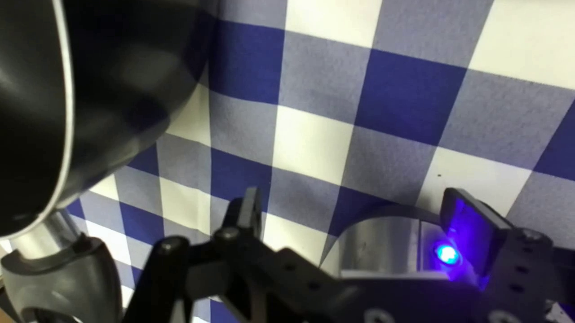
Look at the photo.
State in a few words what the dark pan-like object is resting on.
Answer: a checkered cloth
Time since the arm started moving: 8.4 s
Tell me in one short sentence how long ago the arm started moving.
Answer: The arm started moving 8.4 s ago.
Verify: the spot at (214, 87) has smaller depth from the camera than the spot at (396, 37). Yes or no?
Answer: no
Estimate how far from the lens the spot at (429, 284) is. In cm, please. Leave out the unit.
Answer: 9.4
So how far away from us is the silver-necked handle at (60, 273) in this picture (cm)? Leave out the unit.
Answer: 14.3
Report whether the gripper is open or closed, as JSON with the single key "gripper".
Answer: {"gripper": "open"}
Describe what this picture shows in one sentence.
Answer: A black gripper with a glowing blue light is over a blue, grey and white checkered cloth, with a dark, silver-rimmed pan-like object at the left.
